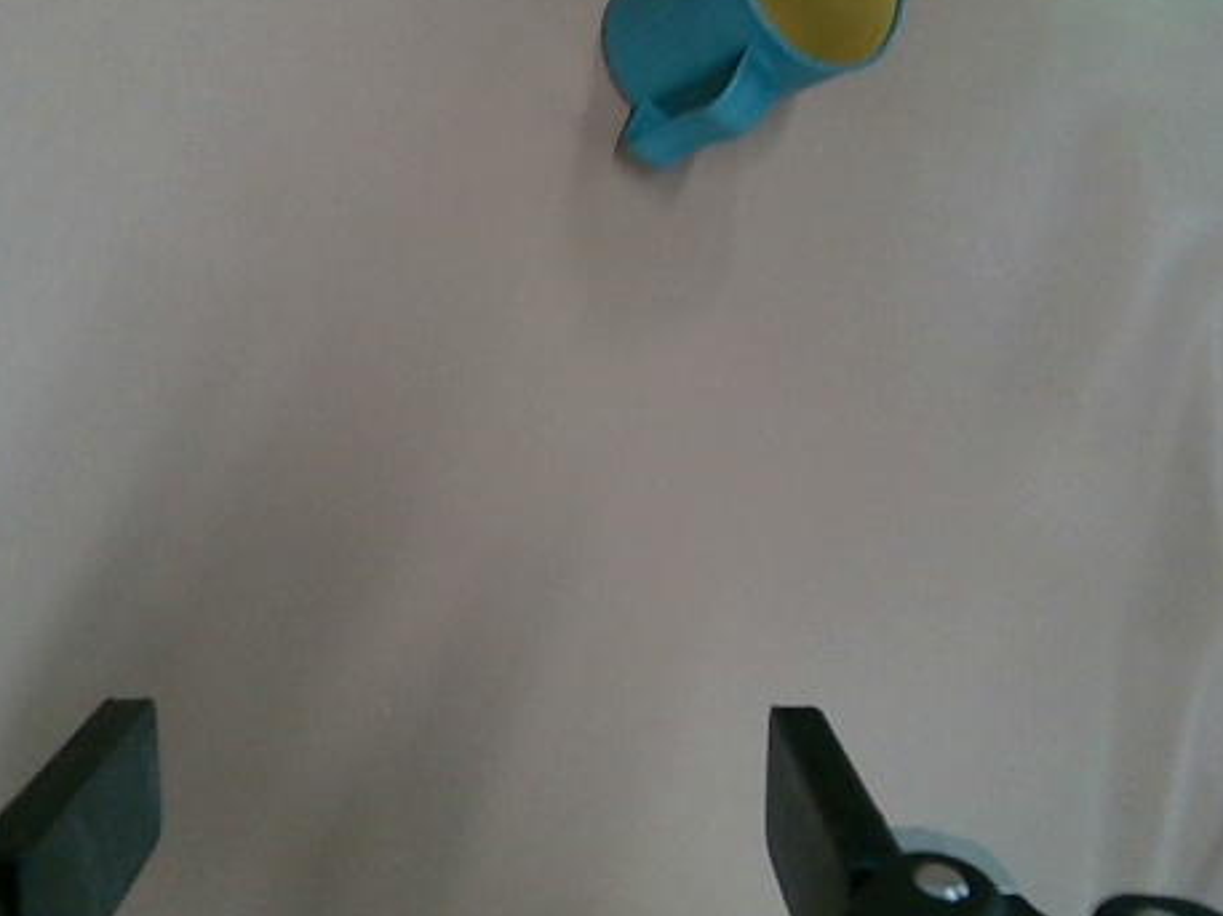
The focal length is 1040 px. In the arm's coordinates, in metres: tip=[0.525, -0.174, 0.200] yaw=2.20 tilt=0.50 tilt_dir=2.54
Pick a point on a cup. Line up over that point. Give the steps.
Cup: at (749, 4)
Spot straight below the gripper: (223, 563)
Error right in the image ≈ 0.159 m
Error up in the image ≈ 0.187 m
Image right, in the arm's axes = (cos(yaw), sin(yaw)) = (cos(2.20), sin(2.20)) = (-0.589, 0.808)
Image up, in the arm's axes = (-sin(yaw), cos(yaw)) = (-0.808, -0.589)
Move = error right * image right + error up * image up = 0.159 * (-0.589, 0.808) + 0.187 * (-0.808, -0.589) = (-0.245, 0.018) m
New position = tip + move = (0.525, -0.174) + (-0.245, 0.018) = (0.280, -0.156) m
Distance to move = sqrt((-0.245)^2 + 0.018^2) = 0.246 m
Already lined up (within 0.02 m)? 0.246 >= 0.02, so no
